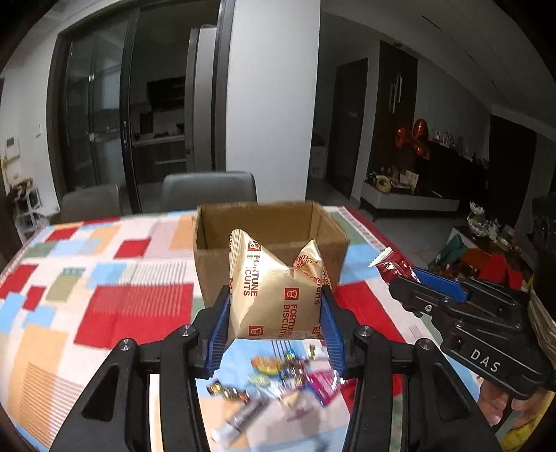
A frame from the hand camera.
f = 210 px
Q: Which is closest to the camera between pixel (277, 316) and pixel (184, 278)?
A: Pixel (277, 316)
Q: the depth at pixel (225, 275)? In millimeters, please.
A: Approximately 289 millimetres
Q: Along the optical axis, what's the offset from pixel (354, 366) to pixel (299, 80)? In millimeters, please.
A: Approximately 1075 millimetres
